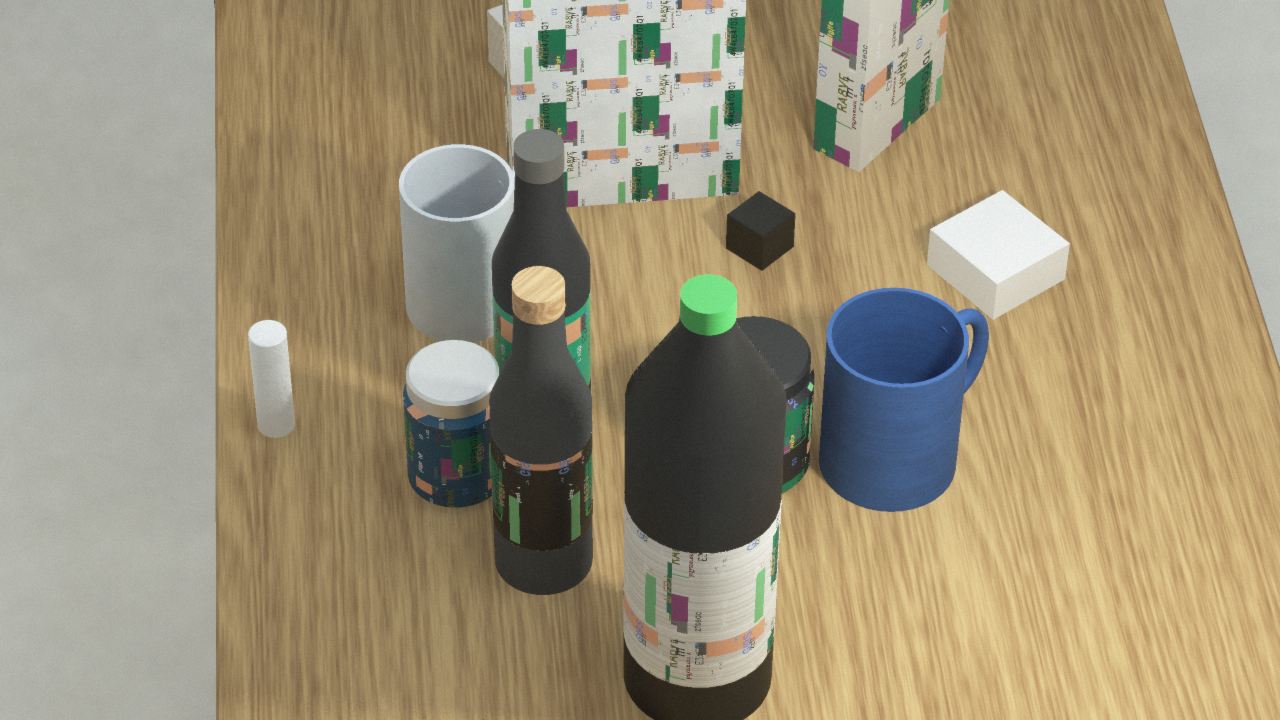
Need depth of the surface at (572, 63) from the camera. Use feet.
I'd say 7.2 feet.
If I drew a straight line from the box at (997, 254) to the cube at (760, 230), how long would it be, in feet?
0.5 feet
Is the mug at (893, 422) further away from the camera than the surface at (185, 22)? Write 1 for yes and 0 for no.
0
